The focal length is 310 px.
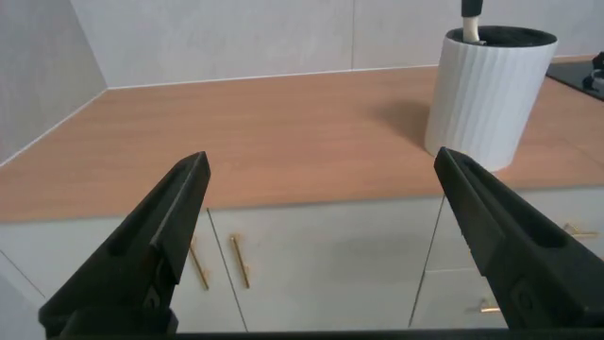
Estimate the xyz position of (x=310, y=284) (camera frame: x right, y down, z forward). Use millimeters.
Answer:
(15, 241, 662)

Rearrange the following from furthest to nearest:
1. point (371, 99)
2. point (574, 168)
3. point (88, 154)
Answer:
1. point (371, 99)
2. point (88, 154)
3. point (574, 168)

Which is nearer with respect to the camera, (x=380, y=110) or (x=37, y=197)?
(x=37, y=197)

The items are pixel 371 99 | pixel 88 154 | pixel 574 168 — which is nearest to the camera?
pixel 574 168

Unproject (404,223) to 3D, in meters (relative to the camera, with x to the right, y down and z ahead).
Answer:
(0.178, 0.088, 0.543)

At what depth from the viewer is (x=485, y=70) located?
16.49 inches

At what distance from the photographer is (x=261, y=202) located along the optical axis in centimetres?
48.0

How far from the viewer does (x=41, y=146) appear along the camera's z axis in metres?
0.67

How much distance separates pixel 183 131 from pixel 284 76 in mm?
412

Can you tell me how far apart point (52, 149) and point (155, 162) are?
27.4 cm

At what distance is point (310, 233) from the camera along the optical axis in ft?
1.80

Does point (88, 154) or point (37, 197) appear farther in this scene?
point (88, 154)

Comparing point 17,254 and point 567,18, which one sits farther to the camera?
point 567,18

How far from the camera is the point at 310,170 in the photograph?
52.9 centimetres

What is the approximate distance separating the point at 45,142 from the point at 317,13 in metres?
0.77

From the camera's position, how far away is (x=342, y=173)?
0.52 meters

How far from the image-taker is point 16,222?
20.27 inches

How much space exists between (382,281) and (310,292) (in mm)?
162

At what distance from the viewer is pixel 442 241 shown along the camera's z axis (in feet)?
1.91

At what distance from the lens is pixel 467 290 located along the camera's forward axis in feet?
2.27

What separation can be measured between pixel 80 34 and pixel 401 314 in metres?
1.14

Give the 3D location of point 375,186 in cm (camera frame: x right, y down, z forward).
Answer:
(11.3, 2.0, 48.7)

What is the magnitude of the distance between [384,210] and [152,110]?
25.65 inches
